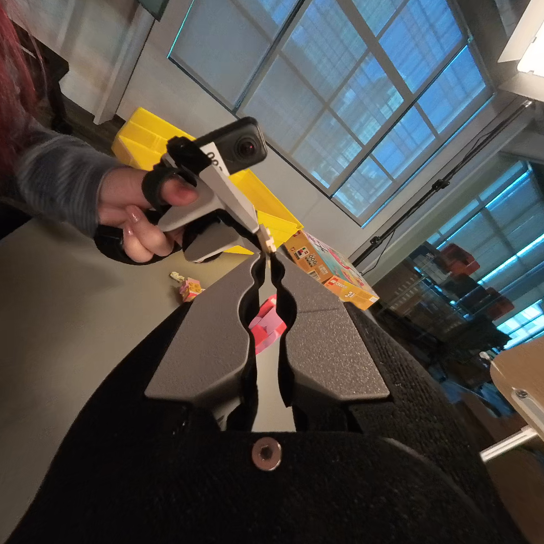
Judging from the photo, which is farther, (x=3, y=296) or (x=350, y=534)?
(x=3, y=296)

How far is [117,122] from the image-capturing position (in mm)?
2488

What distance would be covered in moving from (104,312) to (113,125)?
2935mm

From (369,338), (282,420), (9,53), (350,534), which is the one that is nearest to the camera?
(350,534)

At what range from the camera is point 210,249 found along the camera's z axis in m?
0.200

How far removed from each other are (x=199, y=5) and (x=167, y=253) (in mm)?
3035

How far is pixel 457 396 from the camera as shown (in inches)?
116.12

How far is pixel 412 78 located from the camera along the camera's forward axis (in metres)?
2.838

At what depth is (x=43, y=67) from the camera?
30.98 inches

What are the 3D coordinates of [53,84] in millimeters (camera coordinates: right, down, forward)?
(-949, -812, 1110)

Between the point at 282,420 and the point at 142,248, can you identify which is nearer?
the point at 142,248

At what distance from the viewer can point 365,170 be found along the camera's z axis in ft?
10.983

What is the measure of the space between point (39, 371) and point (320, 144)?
3.358 metres

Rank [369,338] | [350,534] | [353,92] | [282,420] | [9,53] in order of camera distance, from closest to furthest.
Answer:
[350,534] → [369,338] → [9,53] → [282,420] → [353,92]

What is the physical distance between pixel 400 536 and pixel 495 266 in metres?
6.231

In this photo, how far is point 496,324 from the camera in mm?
4874

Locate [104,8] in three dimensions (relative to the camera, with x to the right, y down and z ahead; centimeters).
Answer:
(-123.8, -194.0, 190.1)

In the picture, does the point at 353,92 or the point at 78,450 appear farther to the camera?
the point at 353,92

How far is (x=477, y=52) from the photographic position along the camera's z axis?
277.7cm

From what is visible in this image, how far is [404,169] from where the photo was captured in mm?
3440

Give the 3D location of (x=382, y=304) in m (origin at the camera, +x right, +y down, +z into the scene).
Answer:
(1.680, 0.497, 3.914)

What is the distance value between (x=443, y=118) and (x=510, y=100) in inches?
28.08

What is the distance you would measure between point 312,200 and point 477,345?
111.83 inches
